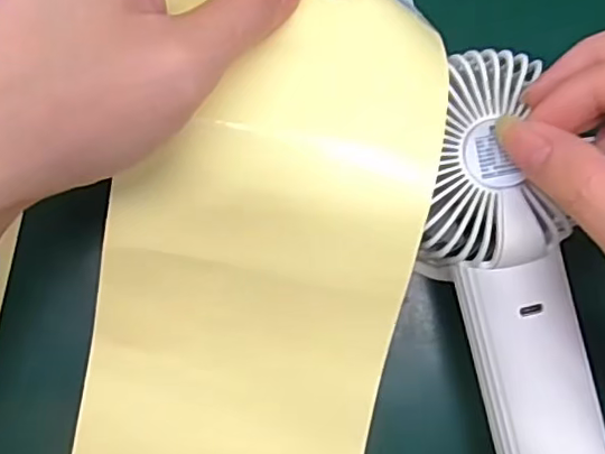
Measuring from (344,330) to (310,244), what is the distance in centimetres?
3.5

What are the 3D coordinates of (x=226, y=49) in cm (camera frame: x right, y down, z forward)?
(-2.3, -5.2, 18.5)

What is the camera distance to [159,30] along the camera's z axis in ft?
0.571

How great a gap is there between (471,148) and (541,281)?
5.5 cm

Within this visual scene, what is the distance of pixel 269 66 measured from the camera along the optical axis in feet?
0.708

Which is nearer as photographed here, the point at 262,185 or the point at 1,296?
the point at 262,185

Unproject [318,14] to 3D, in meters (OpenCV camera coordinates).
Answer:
(0.005, -0.073, 0.222)

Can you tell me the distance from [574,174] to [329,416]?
0.119 metres

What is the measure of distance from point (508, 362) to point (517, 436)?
0.089 ft

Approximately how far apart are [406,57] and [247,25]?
0.064m

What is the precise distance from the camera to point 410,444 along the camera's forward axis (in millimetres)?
262

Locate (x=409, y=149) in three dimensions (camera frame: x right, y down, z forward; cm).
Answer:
(3.6, -2.6, 22.3)

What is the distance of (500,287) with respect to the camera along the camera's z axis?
0.760ft

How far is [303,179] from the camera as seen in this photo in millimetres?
219

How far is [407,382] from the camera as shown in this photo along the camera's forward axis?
0.869 ft

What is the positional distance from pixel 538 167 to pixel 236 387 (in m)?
0.129

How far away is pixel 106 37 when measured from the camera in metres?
0.168

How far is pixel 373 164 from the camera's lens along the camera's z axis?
0.222 metres

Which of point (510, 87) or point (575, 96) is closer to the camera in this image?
point (575, 96)

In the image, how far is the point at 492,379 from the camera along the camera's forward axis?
23.6 cm
